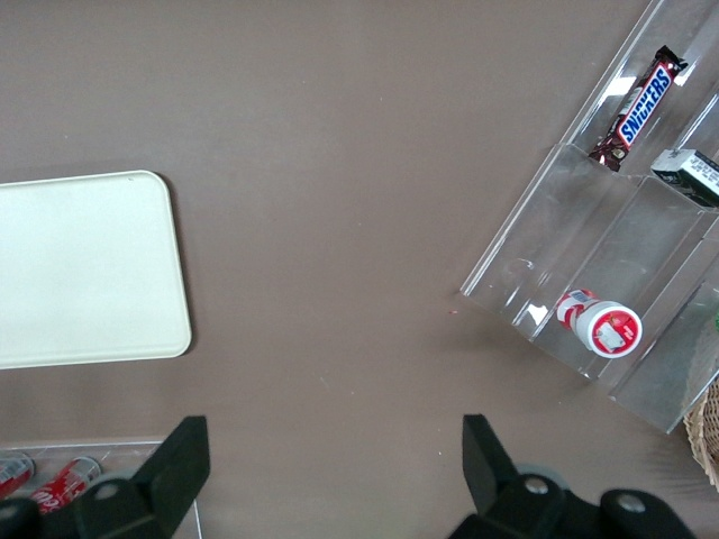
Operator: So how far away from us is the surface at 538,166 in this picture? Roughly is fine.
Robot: 56 cm
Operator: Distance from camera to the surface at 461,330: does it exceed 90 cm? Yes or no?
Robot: no
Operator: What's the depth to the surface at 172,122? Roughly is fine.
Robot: 58 cm
